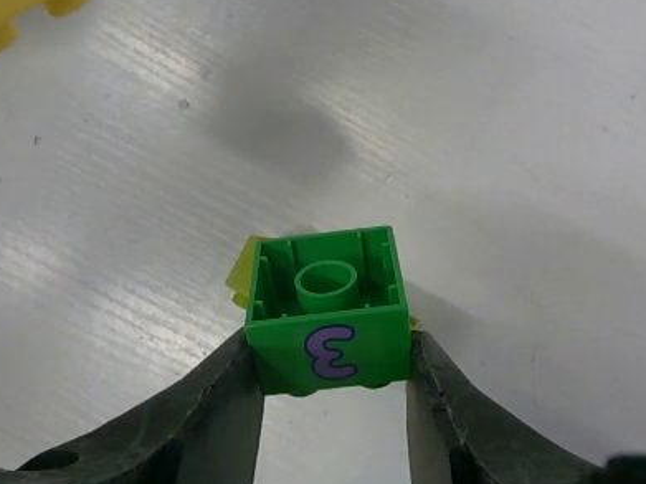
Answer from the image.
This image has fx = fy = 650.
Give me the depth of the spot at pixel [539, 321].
22.9 centimeters

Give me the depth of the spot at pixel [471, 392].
10.2 centimeters

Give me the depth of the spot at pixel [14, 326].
26.7 centimeters

